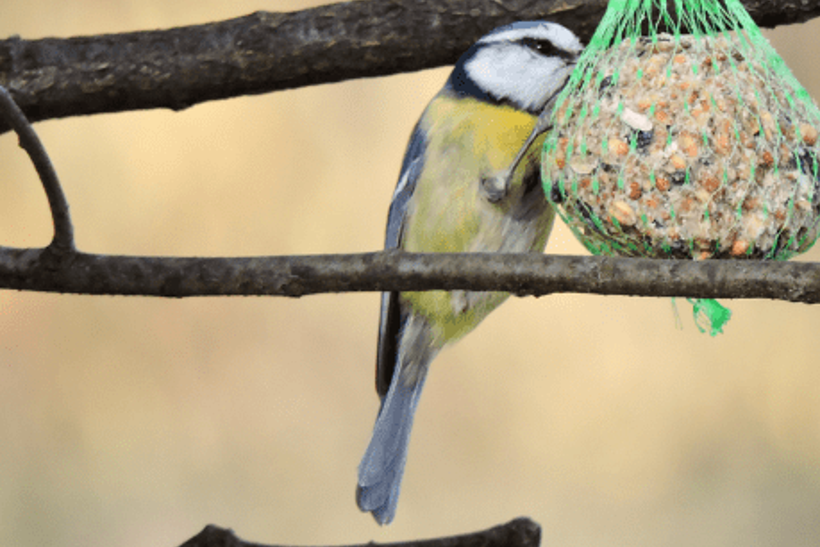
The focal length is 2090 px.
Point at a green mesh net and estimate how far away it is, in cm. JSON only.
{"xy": [688, 120], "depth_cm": 42.5}
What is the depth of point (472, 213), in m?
0.510
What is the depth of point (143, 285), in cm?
39.4
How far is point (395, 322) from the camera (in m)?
0.543
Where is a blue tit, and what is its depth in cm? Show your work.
Pixel: (461, 218)
Endpoints: (361, 508), (529, 22)
Apparent size = √((529 - 361)² + (508 - 22)²) = 514 px
Actual size ≈ 12.6 cm
Depth = focal length × actual size / apparent size = 2090 × 12.6 / 514 = 51.2 cm
